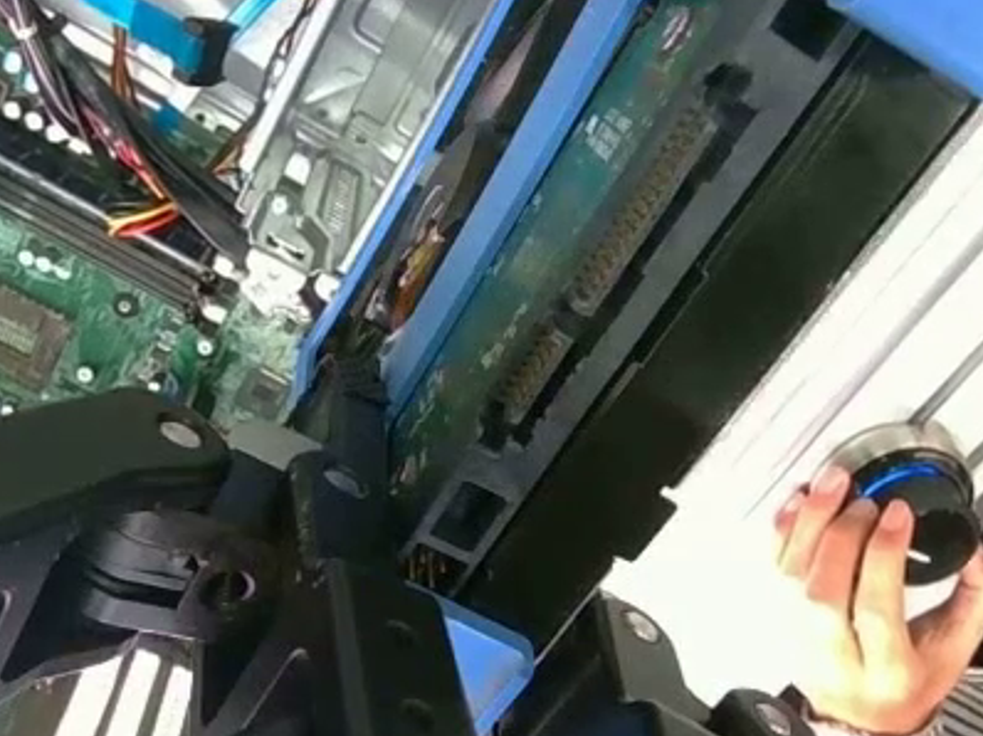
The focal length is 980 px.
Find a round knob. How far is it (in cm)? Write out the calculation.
Position in the image: (905, 460)
Opposite edges: (878, 429), (962, 565)
Span in the image = √((962 - 878)² + (565 - 429)²) = 160 px
True span ≈ 7.3 cm
Distance from the camera = focal length × true span / span in the image = 980 × 7.3 / 160 = 44.7 cm
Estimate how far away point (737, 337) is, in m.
0.107
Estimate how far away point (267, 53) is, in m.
0.387
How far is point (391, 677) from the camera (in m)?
0.083
